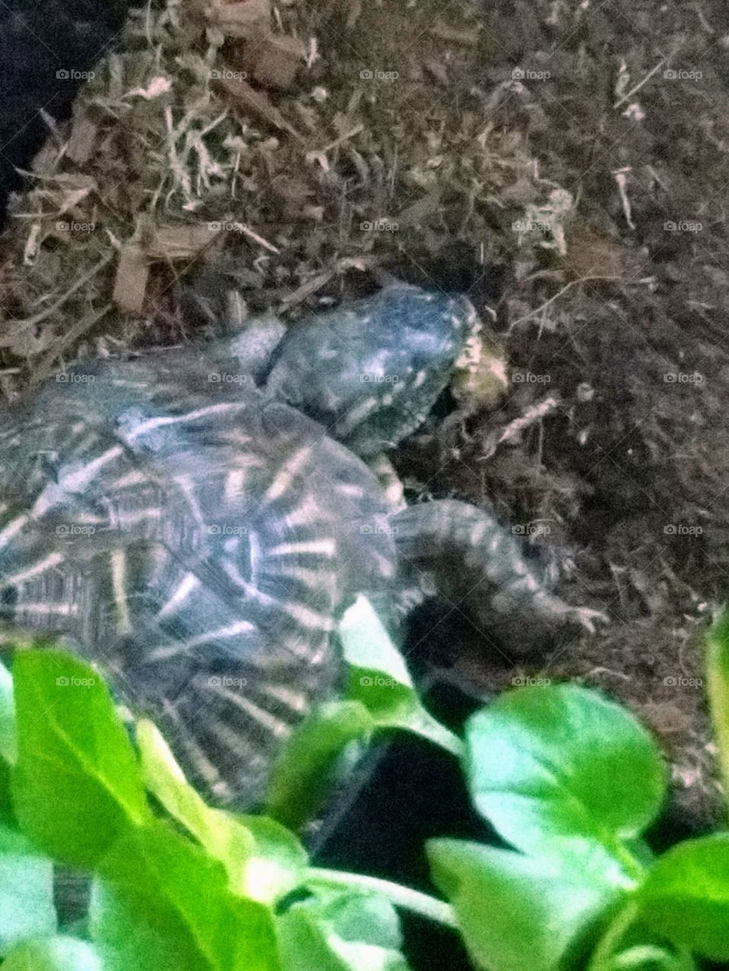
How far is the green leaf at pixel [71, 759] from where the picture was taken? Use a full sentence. In this image, the depth of the green leaf at pixel [71, 759] is roughly 27.3 centimetres.
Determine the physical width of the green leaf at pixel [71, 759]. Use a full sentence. From the image, the width of the green leaf at pixel [71, 759] is estimated at 2.2 centimetres.
